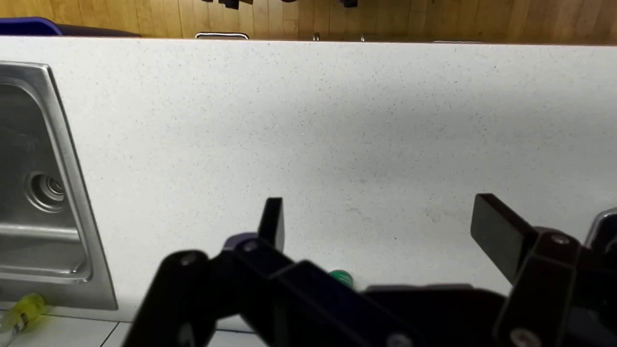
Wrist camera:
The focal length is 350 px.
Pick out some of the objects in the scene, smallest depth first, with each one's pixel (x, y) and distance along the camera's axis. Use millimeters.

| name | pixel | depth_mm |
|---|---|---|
| green bottle cap | [343, 277] | 697 |
| yellow bottle | [19, 318] | 771 |
| stainless steel sink | [50, 246] | 857 |
| dark blue plastic bin | [33, 26] | 915 |

